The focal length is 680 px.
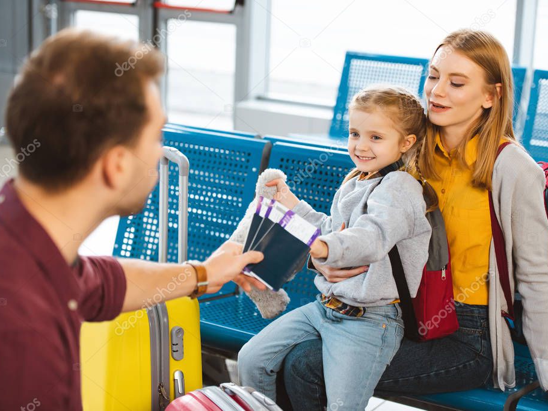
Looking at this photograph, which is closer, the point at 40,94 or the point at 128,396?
the point at 40,94

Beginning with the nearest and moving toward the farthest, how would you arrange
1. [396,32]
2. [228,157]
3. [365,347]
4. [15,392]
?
[15,392] < [365,347] < [228,157] < [396,32]

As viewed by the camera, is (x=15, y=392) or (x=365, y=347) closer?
(x=15, y=392)

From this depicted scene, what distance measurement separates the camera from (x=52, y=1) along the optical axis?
25.9 feet

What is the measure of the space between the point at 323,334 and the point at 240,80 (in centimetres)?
522

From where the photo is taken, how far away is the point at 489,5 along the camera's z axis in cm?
570

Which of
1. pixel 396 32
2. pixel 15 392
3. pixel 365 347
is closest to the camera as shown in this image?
pixel 15 392

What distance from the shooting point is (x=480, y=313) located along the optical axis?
6.75 feet

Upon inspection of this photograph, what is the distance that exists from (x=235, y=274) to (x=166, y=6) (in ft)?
20.0

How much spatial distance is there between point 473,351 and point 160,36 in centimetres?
616

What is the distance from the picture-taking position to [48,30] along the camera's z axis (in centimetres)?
792

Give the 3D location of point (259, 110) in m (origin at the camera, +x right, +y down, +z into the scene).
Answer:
(-0.14, -0.91, 6.55)

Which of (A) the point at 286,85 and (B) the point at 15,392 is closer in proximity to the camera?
(B) the point at 15,392

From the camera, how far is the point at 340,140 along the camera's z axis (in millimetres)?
4102

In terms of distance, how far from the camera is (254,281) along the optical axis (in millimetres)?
1844

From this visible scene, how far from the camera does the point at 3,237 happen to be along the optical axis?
1125 mm

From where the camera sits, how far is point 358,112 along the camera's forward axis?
2016 millimetres

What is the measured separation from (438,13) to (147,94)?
515cm

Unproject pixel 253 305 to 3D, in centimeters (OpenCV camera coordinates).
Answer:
(-8, 39, 267)

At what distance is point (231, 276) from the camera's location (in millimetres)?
1710

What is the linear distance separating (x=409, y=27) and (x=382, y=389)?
4651 millimetres

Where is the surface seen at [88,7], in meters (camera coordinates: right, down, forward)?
(-2.10, -2.24, 7.71)

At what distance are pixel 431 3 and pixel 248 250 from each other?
480 centimetres
